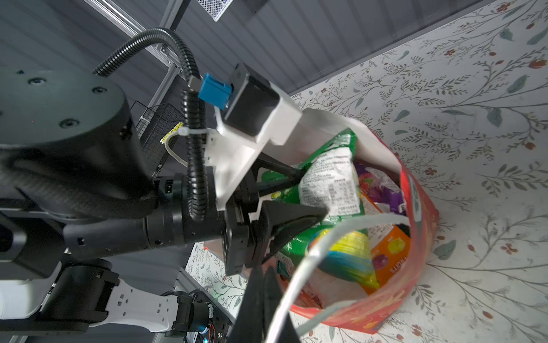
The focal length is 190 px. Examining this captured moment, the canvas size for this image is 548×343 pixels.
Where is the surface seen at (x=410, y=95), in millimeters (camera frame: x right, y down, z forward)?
(311, -147, 412)

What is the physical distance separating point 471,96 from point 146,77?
3.106ft

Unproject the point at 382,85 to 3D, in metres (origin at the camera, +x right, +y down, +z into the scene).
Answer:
(0.289, -0.190, 0.472)

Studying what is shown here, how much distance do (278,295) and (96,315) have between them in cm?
39.5

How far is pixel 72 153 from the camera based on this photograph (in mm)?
81

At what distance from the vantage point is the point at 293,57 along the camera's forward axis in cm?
64.8

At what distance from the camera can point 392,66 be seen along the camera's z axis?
47.4 centimetres

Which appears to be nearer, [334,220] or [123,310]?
[334,220]

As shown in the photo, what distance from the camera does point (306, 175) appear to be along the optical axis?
201 mm

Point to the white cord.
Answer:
(382, 219)

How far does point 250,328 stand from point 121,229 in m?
0.116

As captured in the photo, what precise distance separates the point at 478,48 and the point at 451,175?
0.241 meters

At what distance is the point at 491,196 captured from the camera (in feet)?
0.880

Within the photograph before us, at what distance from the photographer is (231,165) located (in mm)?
139

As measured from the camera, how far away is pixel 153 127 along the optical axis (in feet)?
2.431

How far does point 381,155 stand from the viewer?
0.184m

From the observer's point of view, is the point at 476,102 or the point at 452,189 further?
the point at 476,102

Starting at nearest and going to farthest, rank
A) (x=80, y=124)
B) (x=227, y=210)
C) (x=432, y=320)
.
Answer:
1. (x=80, y=124)
2. (x=227, y=210)
3. (x=432, y=320)
